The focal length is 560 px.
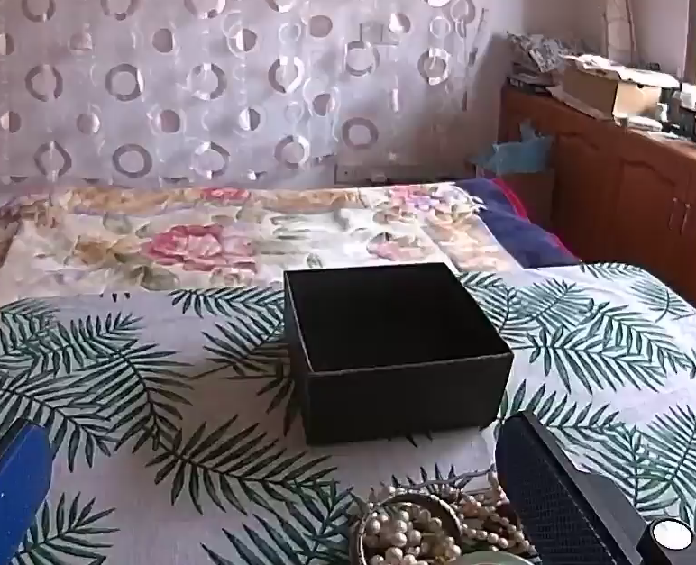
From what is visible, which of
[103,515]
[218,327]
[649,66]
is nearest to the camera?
[103,515]

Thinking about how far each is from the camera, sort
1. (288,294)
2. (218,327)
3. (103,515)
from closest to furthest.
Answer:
(103,515) → (288,294) → (218,327)

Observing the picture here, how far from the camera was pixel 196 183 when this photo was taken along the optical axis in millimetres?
2166

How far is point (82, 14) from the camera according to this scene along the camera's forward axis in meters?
1.74

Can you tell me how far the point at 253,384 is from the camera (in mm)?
376

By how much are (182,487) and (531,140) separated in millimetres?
2036

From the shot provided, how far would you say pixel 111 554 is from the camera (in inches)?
9.46

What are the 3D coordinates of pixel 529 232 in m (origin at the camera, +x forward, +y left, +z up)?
(1.382, -0.473, 0.127)

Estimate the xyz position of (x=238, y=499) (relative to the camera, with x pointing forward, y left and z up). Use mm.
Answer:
(285, 58, -120)

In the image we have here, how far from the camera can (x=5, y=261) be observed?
3.246 ft

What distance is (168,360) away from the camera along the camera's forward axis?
0.39m

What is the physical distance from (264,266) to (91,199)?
0.57m

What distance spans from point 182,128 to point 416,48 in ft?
3.30

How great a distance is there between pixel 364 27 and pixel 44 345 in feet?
6.52

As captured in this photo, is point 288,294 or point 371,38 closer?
point 288,294

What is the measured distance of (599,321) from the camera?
472 mm

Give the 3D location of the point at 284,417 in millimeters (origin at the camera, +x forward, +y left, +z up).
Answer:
(349, 40, -87)

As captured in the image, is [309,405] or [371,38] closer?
[309,405]

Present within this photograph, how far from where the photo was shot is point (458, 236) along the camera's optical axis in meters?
1.36

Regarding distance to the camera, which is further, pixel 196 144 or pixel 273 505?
pixel 196 144

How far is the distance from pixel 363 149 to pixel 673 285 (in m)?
1.34

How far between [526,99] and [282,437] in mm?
2134

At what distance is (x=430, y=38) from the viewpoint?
210.5 centimetres
